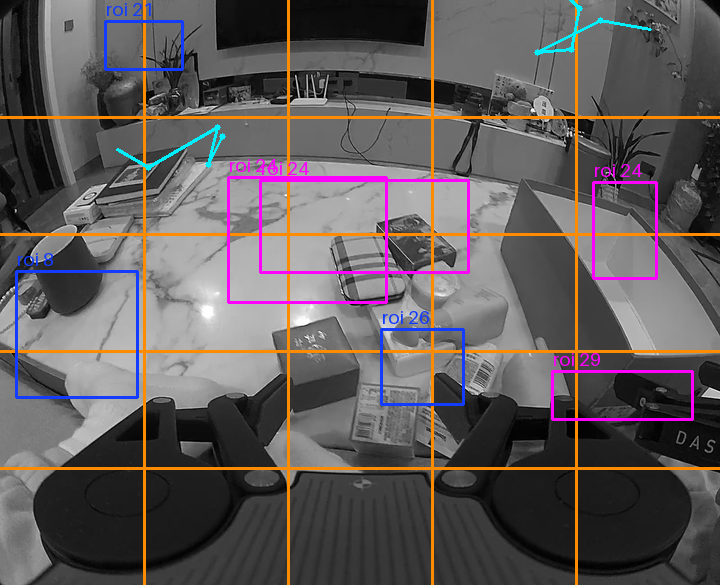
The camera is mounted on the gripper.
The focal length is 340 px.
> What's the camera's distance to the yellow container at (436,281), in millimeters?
That's 320 mm.
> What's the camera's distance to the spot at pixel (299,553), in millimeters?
Depth: 41 mm.
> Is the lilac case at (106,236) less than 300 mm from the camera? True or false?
False.
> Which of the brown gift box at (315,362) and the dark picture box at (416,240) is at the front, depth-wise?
Closer: the brown gift box
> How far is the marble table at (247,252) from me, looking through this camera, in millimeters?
It's 426 mm away.
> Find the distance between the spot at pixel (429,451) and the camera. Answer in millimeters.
Estimated at 247 mm.
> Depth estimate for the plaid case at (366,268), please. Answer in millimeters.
I'd say 331 mm.
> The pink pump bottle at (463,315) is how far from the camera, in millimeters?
Looks like 273 mm.
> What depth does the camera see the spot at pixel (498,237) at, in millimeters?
It's roughly 487 mm from the lens.
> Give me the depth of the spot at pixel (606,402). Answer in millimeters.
211 mm.
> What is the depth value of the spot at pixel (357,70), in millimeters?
1605 mm.
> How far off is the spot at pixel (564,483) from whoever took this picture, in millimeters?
Roughly 52 mm.
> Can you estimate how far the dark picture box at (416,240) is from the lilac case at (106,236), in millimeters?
483 mm or so.
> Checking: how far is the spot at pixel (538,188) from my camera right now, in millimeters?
It's about 392 mm away.
